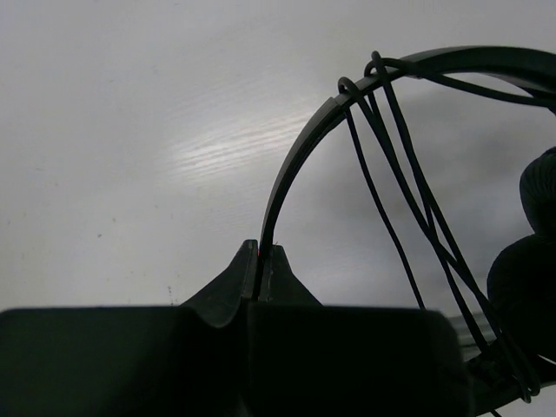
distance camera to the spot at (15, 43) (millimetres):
323
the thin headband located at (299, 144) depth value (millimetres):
116
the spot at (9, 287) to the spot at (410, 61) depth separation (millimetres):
285
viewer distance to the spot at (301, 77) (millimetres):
287
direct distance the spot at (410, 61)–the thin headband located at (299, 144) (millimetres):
42
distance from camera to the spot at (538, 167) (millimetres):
140
